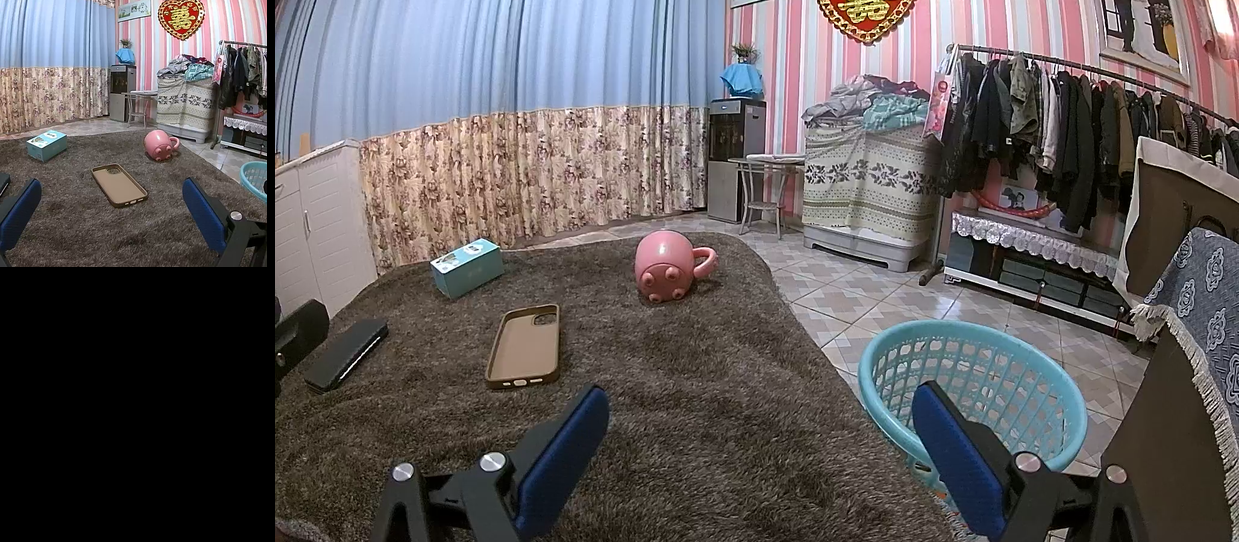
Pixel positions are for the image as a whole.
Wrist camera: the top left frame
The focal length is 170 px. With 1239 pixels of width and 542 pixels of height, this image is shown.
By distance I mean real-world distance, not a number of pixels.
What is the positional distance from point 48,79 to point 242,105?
2.90m

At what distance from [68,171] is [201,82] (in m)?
2.01

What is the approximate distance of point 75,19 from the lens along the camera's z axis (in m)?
2.36

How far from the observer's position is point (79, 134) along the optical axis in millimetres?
2321

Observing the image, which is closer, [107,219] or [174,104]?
[107,219]

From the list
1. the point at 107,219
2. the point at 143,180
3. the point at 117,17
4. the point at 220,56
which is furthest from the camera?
the point at 117,17

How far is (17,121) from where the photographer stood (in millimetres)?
2086

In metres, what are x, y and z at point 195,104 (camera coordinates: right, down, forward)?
(0.802, -0.365, 2.095)

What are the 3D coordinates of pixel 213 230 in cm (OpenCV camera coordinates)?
(4.1, 4.7, 6.9)

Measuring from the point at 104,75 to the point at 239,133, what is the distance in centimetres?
251.8

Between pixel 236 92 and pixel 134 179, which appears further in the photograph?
pixel 236 92

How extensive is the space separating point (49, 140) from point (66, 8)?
2854 mm

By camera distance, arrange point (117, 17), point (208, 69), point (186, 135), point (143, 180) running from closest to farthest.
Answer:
point (143, 180), point (208, 69), point (186, 135), point (117, 17)

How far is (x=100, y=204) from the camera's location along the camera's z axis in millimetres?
297

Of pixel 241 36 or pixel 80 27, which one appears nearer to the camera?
pixel 241 36

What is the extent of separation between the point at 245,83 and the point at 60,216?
2.14 meters

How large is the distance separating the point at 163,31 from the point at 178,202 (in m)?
2.96

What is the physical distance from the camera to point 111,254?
191 millimetres

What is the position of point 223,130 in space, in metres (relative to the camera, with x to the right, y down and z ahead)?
(1.173, -0.028, 2.032)

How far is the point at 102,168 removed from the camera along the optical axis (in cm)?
42.2

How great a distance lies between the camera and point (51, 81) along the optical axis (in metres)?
2.39

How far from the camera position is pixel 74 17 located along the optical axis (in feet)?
7.68

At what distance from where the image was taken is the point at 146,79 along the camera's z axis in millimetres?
3002
